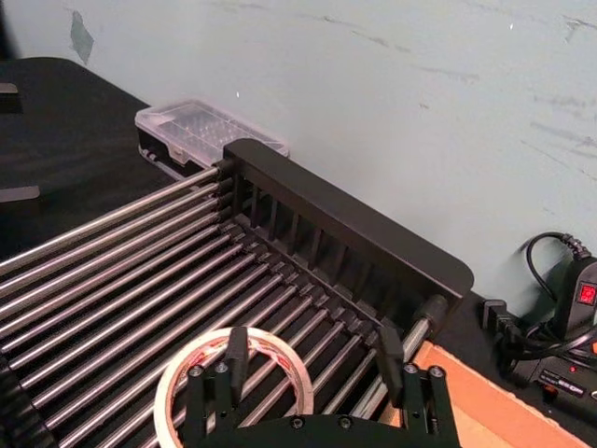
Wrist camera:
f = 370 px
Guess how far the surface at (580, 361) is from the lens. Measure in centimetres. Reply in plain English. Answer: The z-distance from the camera to the surface at (580, 361) is 25.1 centimetres.
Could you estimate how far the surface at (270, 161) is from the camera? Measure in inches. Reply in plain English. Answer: Relative to the camera, the surface at (270, 161) sits at a depth of 11.7 inches.
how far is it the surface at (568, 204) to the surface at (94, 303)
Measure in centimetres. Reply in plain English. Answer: A straight line from the surface at (568, 204) to the surface at (94, 303) would be 35.1 centimetres long.
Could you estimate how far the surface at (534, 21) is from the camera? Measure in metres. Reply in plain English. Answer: The surface at (534, 21) lies at roughly 0.225 metres from the camera.
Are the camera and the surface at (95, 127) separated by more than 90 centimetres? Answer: nope
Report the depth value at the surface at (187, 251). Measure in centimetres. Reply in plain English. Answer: From where the picture was taken, the surface at (187, 251) is about 32.5 centimetres away.
